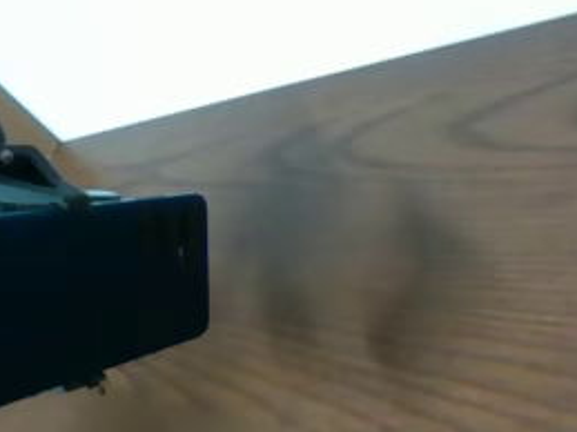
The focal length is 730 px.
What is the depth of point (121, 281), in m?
0.300
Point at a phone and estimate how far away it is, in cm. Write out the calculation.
Location: (50, 292)
Endpoints: (51, 210), (69, 385)
Apparent span = √((69 − 51)² + (385 − 210)²) = 176 px
Real span ≈ 6.9 cm
Depth = focal length × real span / apparent span = 730 × 6.9 / 176 = 28.6 cm
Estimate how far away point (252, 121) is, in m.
0.742
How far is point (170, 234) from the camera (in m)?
0.319
